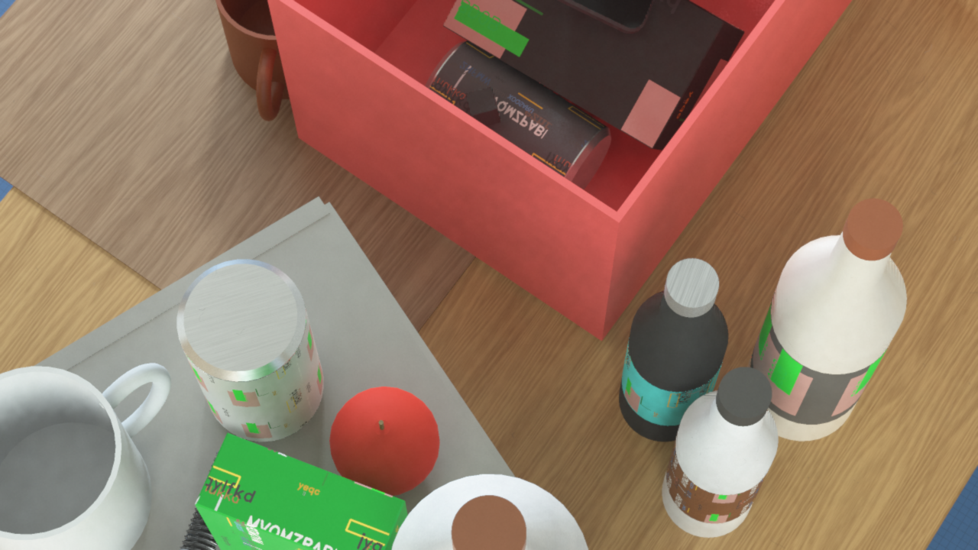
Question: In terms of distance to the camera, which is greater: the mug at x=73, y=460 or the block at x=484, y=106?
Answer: block

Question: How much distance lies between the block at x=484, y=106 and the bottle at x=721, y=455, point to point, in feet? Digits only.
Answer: 1.0

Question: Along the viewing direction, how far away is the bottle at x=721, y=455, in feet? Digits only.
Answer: 4.0

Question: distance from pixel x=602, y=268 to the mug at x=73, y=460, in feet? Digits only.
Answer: 1.1

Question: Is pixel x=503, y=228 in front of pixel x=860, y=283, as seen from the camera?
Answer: No

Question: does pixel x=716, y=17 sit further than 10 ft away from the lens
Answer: No

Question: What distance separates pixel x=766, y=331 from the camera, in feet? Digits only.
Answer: 4.2

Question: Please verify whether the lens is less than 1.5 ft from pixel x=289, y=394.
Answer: No

